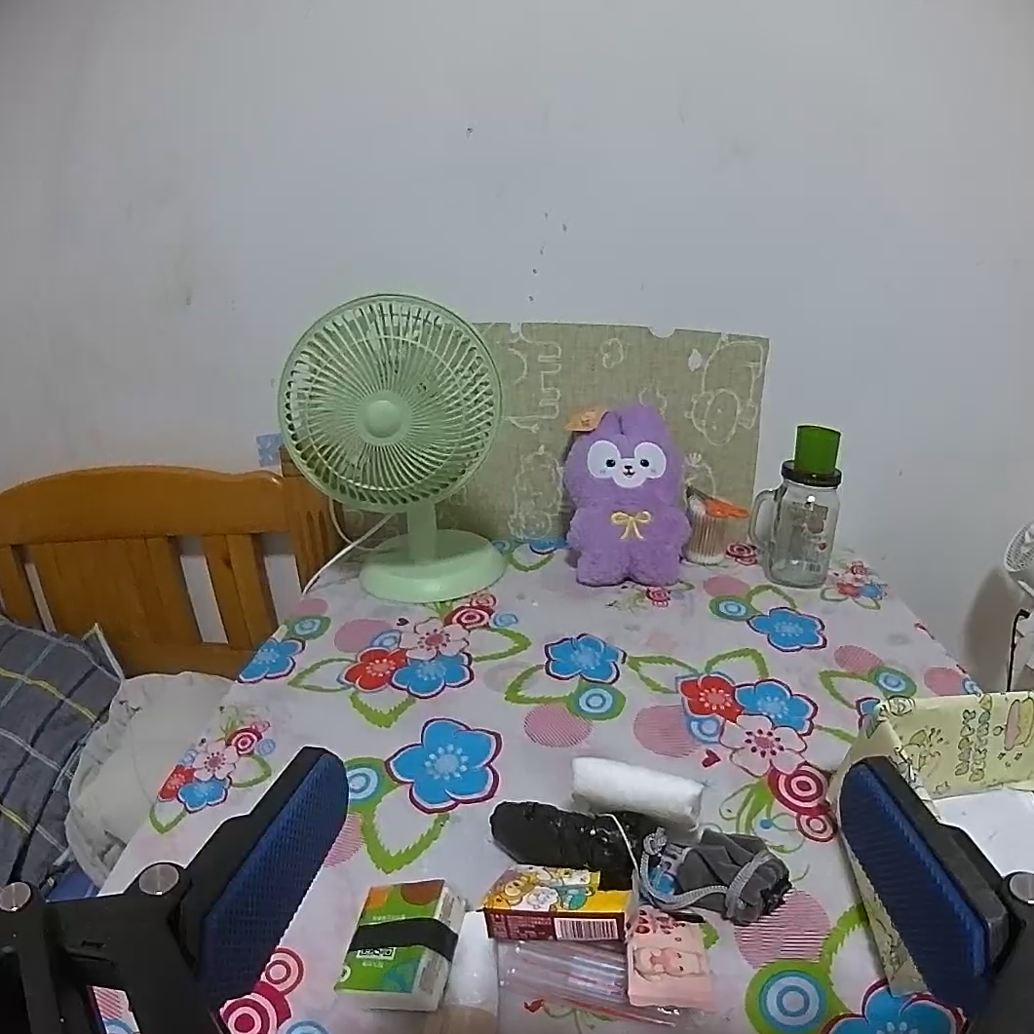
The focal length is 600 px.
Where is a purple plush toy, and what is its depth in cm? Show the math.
Pixel: (631, 505)
Endpoints: (568, 501), (685, 493)
Size in the image = sqrt((685 - 568)^2 + (501 - 493)^2) = 117 px
Real size ≈ 13.7 cm
Depth = focal length * real size / size in the image = 600 * 13.7 / 117 = 70.3 cm
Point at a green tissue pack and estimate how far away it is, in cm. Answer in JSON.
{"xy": [397, 943], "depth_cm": 24.3}
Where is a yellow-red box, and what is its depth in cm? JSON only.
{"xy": [555, 910], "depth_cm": 25.8}
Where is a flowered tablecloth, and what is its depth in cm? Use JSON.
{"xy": [586, 660], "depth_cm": 54.5}
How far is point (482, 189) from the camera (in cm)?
60.7
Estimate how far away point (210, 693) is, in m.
0.582
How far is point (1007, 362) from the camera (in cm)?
70.3
